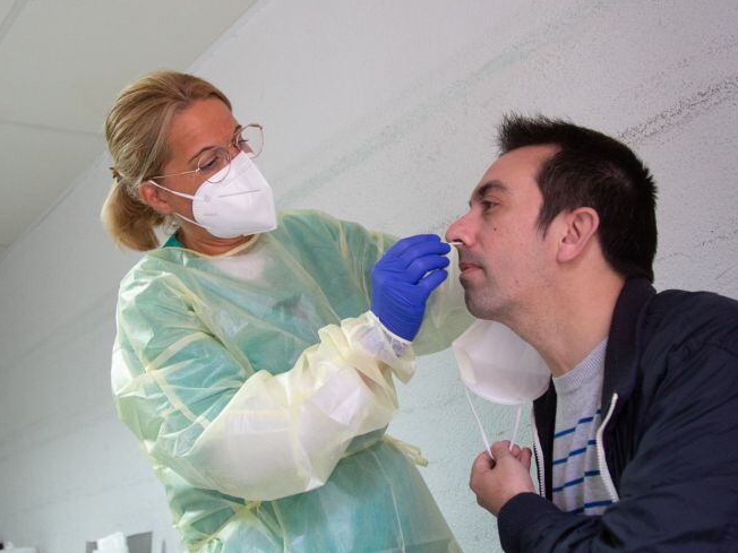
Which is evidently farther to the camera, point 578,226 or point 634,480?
point 578,226

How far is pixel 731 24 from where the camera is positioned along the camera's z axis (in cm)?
129

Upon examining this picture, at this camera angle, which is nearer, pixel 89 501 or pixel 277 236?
pixel 277 236

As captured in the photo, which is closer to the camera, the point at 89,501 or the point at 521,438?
the point at 521,438

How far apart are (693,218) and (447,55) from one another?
696 mm

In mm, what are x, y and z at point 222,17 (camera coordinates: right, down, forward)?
(-469, -829, 2499)

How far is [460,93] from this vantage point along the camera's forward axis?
1.76 metres

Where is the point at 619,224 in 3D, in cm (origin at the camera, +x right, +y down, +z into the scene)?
(36, -7, 115)

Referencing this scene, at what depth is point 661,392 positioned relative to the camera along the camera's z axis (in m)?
0.93

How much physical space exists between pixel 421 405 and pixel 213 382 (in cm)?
82

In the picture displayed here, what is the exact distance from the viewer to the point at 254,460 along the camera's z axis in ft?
3.53

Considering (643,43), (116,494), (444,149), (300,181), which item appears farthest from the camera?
(116,494)

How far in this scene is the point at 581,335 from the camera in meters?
1.14

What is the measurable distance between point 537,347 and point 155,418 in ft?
1.89

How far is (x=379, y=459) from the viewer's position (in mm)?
1302

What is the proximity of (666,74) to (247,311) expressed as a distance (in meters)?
0.82

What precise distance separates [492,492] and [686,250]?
1.94 feet

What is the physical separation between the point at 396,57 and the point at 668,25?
721mm

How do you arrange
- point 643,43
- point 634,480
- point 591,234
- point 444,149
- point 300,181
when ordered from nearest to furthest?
point 634,480, point 591,234, point 643,43, point 444,149, point 300,181

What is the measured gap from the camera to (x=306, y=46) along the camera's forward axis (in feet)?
7.36

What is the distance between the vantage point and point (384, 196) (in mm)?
1962

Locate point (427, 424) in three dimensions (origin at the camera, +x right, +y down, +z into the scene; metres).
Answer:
(0.13, 0.34, 1.87)

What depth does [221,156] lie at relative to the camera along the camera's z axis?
1.39 meters
